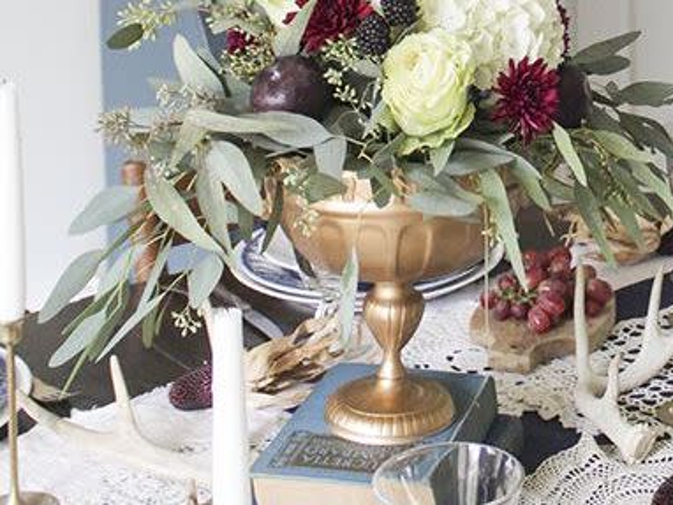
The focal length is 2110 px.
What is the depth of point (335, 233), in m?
1.660
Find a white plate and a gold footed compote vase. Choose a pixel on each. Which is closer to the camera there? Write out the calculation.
White plate: pixel (314, 296), depth ≈ 208.5 cm
Gold footed compote vase: pixel (388, 305), depth ≈ 172.8 cm
Depths: 172.8 < 208.5
Closer to the camera: gold footed compote vase
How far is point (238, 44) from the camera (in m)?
1.677
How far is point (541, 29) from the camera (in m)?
1.643
